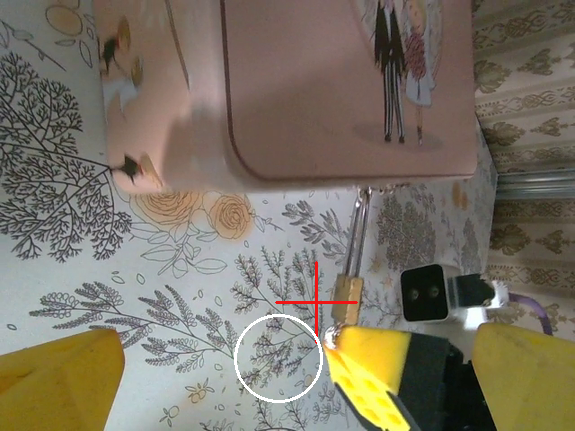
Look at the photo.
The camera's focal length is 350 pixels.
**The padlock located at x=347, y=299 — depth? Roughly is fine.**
about 19 cm

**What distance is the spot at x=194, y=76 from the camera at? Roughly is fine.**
about 10 cm

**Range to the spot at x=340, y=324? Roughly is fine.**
about 19 cm

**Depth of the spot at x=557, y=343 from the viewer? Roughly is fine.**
about 8 cm

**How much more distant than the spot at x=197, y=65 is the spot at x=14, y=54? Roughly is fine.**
about 3 cm

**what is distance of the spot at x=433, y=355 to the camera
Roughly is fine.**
about 19 cm

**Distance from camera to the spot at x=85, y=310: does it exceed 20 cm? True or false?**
false

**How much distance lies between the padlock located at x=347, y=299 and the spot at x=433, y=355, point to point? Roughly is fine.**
about 6 cm

